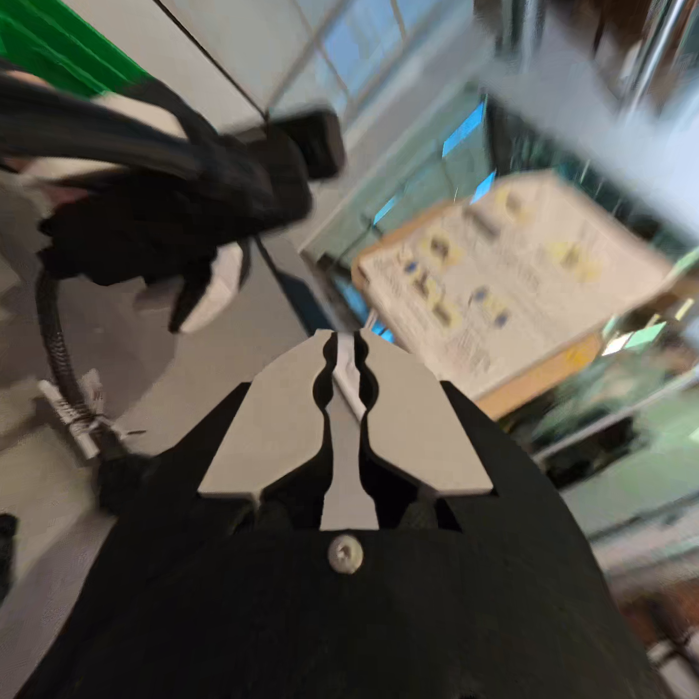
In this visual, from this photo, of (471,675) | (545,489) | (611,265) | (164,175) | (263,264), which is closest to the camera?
(471,675)

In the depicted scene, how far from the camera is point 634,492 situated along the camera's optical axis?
3244mm

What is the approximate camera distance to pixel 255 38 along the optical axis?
86.02 inches

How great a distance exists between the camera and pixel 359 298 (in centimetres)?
402.1

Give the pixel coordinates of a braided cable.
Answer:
(56, 340)

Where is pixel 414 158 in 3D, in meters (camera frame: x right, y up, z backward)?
(0.750, 2.196, -3.367)

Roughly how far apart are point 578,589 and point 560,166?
14.125 feet

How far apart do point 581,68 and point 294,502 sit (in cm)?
376.0

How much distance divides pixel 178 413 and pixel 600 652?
273mm

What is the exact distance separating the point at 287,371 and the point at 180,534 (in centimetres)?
5.4

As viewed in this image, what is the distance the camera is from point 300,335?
0.496m

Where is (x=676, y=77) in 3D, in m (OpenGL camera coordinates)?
(2.326, 1.935, -2.085)

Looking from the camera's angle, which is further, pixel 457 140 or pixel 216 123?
pixel 457 140

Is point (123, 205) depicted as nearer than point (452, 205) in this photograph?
Yes

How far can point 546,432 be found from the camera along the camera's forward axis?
3880 millimetres

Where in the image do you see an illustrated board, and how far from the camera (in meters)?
(510, 272), 0.439 meters

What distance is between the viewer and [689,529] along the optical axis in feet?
8.897

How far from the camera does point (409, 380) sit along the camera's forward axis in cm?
9.7

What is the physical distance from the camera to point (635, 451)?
359.1 cm
